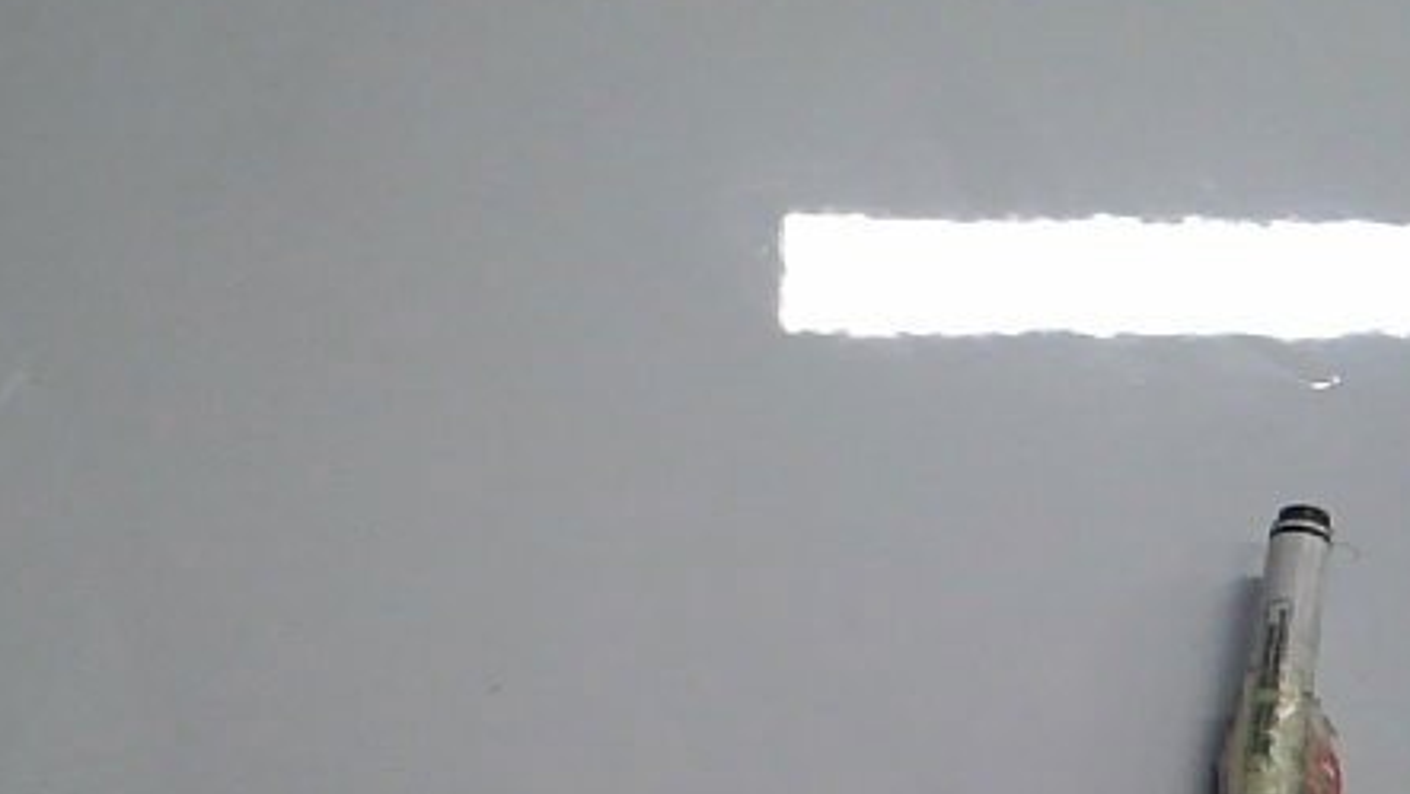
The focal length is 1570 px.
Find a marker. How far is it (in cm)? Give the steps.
Location: (1274, 715)
Opposite edges: (1223, 776), (1301, 789)
Span in pixels = sqrt((1301 - 1223)**2 + (789 - 776)**2) = 79 px
True span ~ 1.8 cm
Distance from the camera = focal length * true span / span in pixels = 1570 * 1.8 / 79 = 35.8 cm
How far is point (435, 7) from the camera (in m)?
0.46
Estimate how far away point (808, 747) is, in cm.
38.3
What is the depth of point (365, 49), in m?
0.46
